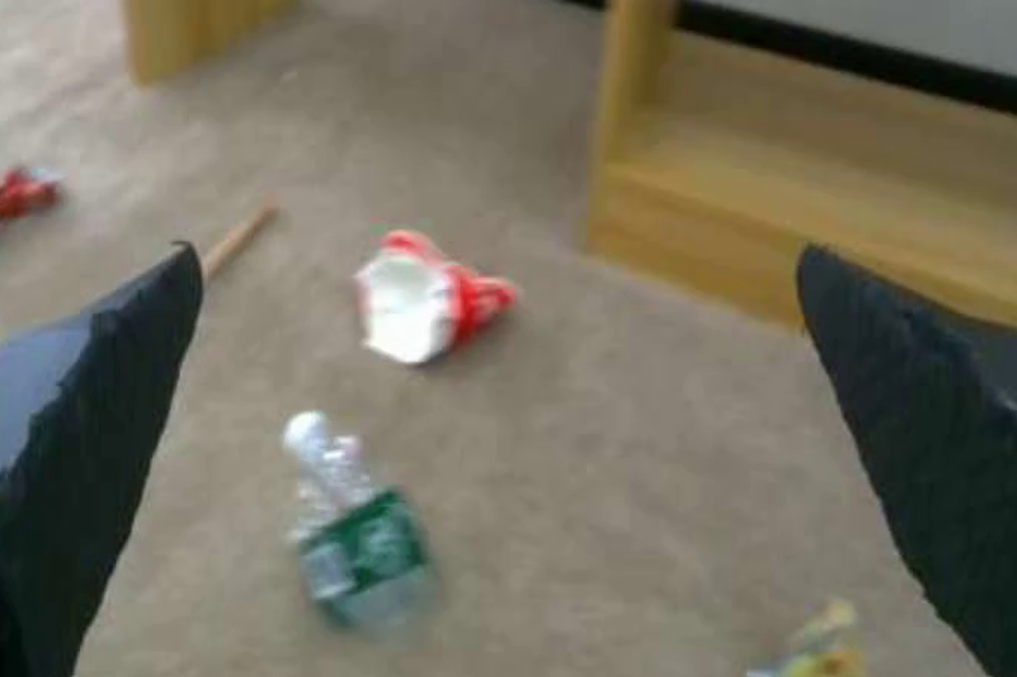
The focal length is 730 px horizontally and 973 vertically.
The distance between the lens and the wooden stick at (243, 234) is 79.6 cm.
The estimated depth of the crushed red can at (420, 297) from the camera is 66.6 cm.
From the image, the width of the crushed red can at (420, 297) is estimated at 11.8 cm.
